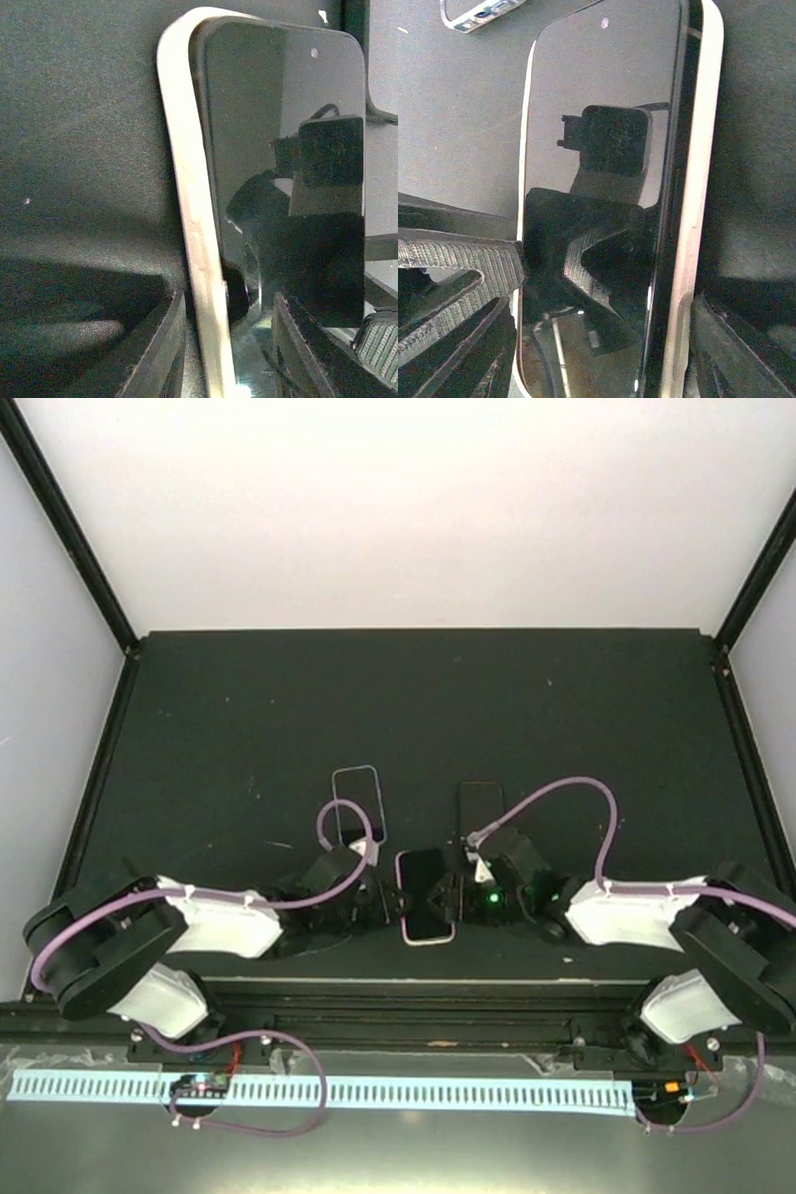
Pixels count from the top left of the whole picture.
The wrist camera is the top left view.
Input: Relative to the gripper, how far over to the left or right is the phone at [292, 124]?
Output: 19 millimetres right.
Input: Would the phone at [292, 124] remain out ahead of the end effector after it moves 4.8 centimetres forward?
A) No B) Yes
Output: A
